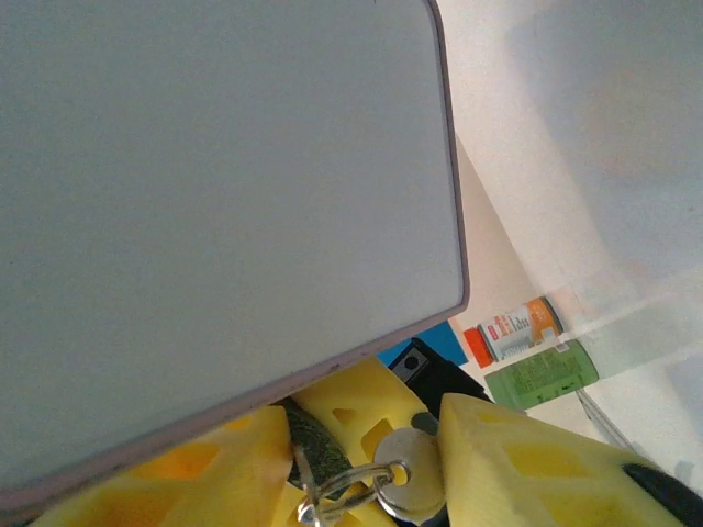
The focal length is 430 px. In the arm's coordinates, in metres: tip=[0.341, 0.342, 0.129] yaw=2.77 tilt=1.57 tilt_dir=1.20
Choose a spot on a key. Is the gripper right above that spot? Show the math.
Key: pixel (409, 490)
Where the gripper would land: right of the picture
Gap right in the picture: about 0.017 m (measured parallel to the ground, though from here the point appears left of the landing spot)
Gap up in the picture: about 0.008 m
Picture right, in the arm's axes = (cos(yaw), sin(yaw)) = (cos(2.77), sin(2.77)) = (-0.932, 0.363)
Picture up, in the arm's axes = (-sin(yaw), cos(yaw)) = (-0.363, -0.932)
Move = gap right * picture right + gap up * picture up = 0.017 * (-0.932, 0.363) + 0.008 * (-0.363, -0.932) = (-0.019, -0.001) m
Target = tip + move = (0.341, 0.342) + (-0.019, -0.001) = (0.322, 0.341) m
Distance to move = sqrt((-0.019)^2 + (-0.001)^2) = 0.019 m
Lined up (within 0.02 m)? 0.019 < 0.02, so yes
